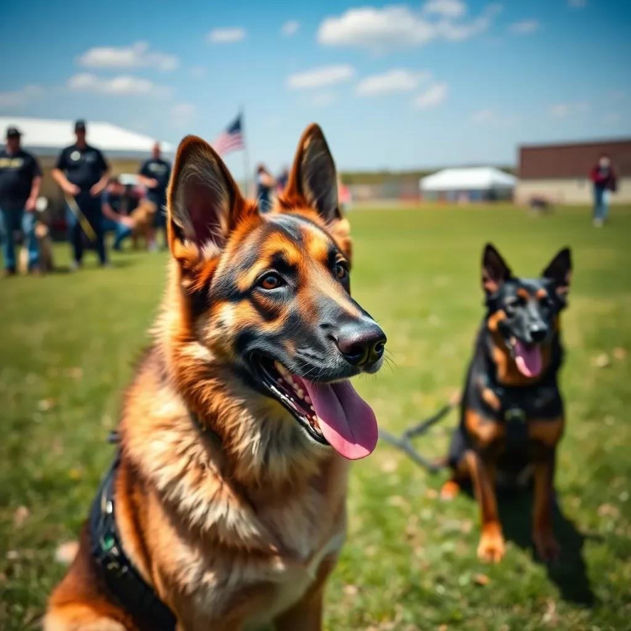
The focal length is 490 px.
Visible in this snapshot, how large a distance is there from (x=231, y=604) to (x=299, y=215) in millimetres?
1642

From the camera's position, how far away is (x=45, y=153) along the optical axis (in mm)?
10578

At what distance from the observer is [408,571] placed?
3.00 meters

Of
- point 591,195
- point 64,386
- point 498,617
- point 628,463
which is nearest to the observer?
point 498,617

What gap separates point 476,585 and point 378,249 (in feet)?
45.8

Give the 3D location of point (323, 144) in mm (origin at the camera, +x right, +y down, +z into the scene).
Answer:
(37, -770, 2197)

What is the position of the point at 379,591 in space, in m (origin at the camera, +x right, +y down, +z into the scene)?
(0.38, 1.63, 2.87)

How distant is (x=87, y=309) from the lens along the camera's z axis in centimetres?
888

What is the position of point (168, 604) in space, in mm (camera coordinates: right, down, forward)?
(-613, 1207, 2035)

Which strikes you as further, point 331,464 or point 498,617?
point 498,617

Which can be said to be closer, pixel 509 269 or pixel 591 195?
pixel 509 269

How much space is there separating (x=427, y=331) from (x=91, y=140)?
8.12 meters

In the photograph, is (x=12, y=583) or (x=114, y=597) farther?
(x=12, y=583)

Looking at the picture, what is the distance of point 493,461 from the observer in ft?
10.6

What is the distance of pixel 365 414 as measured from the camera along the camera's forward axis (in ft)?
6.54

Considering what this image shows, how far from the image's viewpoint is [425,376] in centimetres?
591

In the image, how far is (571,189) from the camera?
13898 millimetres

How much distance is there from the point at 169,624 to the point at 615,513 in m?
3.12

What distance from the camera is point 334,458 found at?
7.41ft

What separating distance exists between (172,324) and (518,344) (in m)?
2.05

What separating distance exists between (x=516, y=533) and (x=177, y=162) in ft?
10.4

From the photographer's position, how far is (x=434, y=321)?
26.1 feet

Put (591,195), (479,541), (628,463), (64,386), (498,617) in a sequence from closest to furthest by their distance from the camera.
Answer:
(498,617) < (479,541) < (628,463) < (64,386) < (591,195)
